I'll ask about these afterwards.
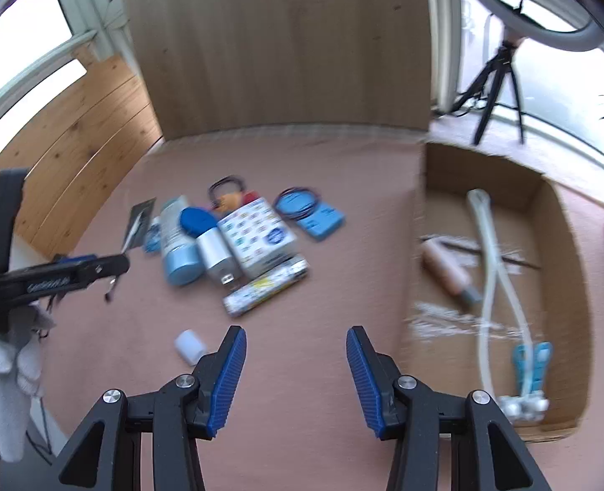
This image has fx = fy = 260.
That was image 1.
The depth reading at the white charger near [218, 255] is twenty-three centimetres.
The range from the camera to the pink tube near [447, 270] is nineteen centimetres.
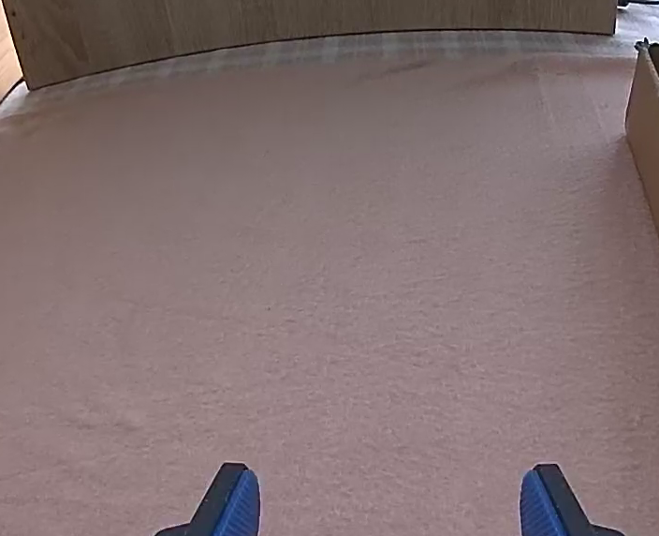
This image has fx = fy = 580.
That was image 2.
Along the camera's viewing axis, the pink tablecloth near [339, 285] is twenty-eight centimetres out.
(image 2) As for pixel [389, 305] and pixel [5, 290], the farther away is pixel [5, 290].
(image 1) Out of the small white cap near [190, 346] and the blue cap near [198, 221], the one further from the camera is the blue cap.
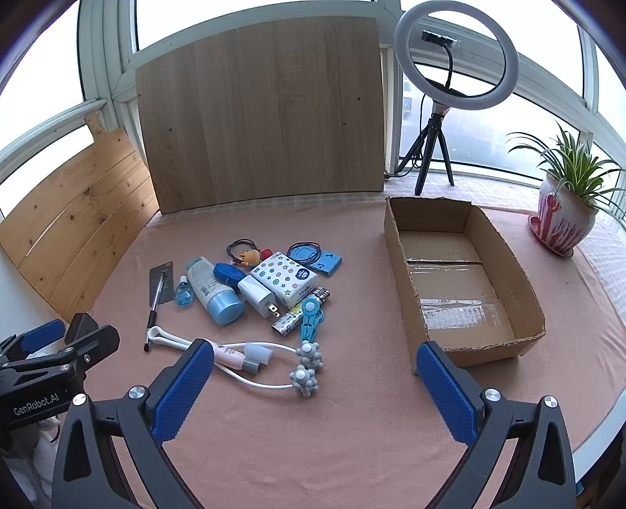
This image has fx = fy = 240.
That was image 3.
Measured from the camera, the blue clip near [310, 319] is twenty-six centimetres away.
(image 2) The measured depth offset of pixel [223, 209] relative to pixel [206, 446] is ten centimetres.
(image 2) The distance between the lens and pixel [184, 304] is twenty-nine centimetres.
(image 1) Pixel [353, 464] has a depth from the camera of fourteen centimetres.
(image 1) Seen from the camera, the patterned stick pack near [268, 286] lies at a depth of twenty-three centimetres.
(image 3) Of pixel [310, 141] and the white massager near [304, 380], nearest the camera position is the white massager near [304, 380].
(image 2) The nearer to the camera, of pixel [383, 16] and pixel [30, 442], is pixel [30, 442].
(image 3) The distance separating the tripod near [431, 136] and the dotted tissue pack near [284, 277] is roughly forty-four centimetres.
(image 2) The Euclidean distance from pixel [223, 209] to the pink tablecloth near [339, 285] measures nine centimetres.
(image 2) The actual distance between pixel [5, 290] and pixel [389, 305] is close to twenty-four centimetres.
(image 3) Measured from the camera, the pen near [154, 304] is thirty-one centimetres away.
